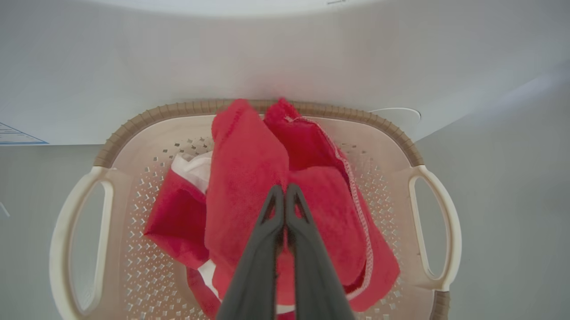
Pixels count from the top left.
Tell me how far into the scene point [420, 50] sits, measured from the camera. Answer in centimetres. 17.6 centimetres
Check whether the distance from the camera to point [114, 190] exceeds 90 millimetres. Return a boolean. True
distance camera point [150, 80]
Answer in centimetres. 18.6 centimetres
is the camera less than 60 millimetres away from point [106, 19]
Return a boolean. False
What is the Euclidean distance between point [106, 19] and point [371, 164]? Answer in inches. 9.6 inches
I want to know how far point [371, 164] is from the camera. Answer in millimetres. 233 millimetres
